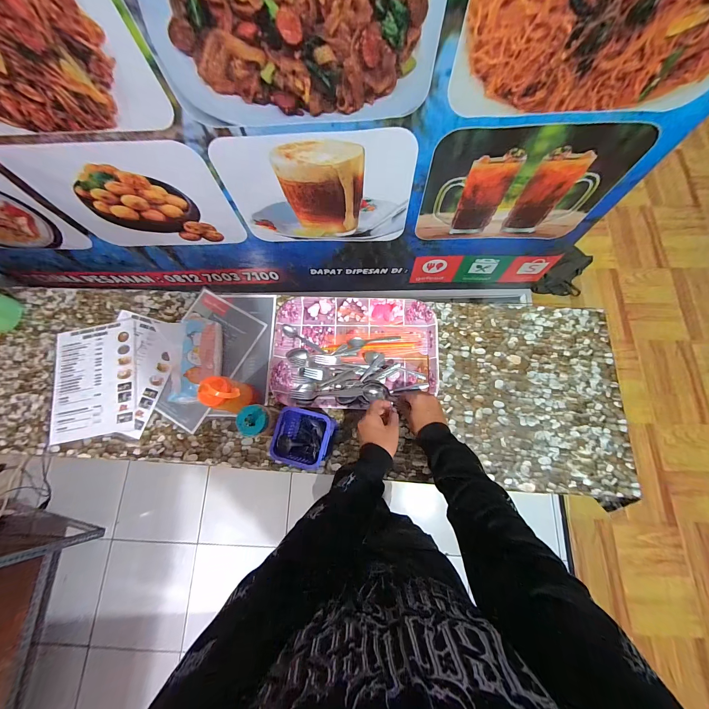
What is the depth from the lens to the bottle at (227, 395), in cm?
64.5
